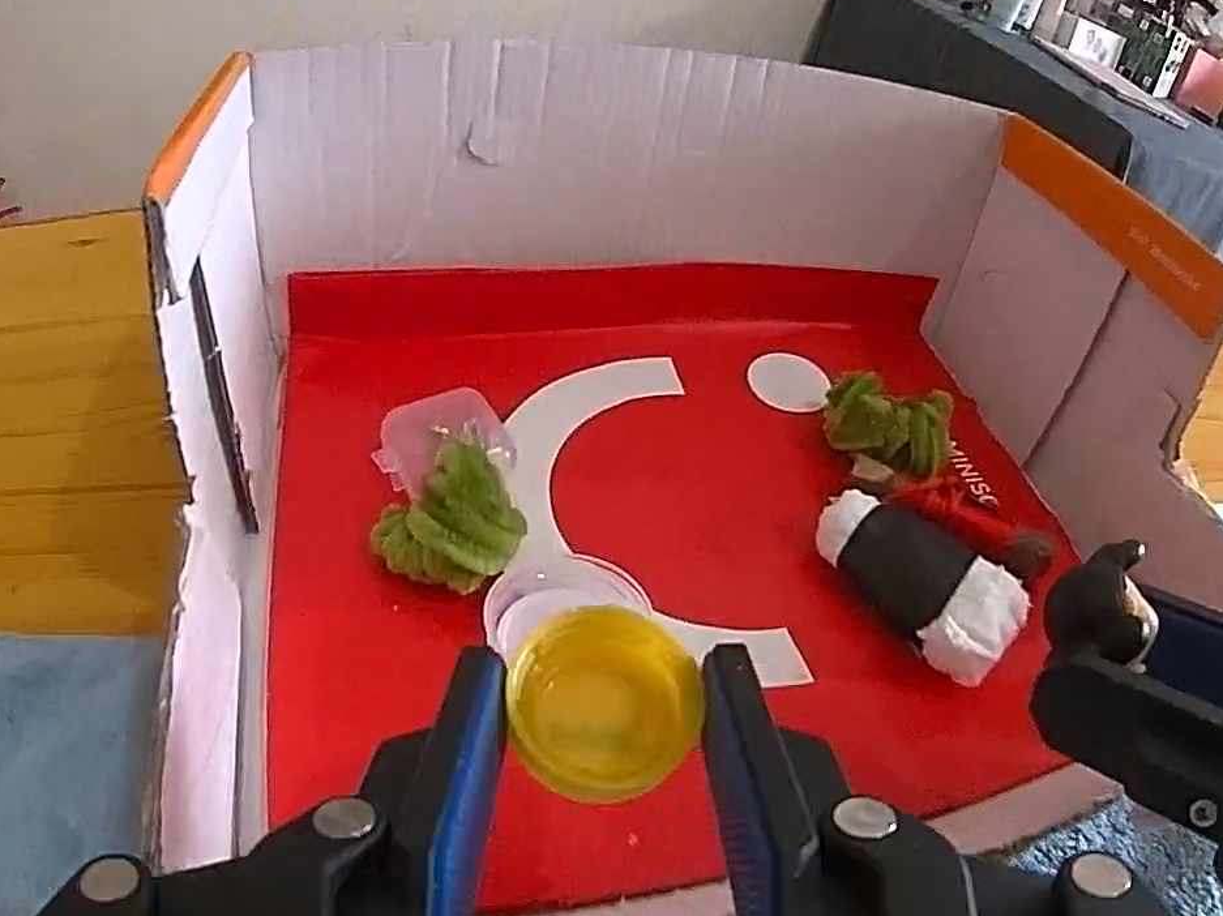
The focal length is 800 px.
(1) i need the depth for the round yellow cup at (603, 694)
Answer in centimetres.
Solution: Close to 11.7 cm.
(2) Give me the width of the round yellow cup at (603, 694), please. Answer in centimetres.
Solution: I'd say 3.0 cm.
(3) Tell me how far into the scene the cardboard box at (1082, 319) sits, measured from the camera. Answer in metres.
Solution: I'd estimate 0.245 m.
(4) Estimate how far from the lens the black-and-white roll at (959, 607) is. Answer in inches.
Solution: Estimated at 7.7 in.
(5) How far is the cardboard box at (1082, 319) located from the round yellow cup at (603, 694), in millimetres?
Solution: roughly 230 mm
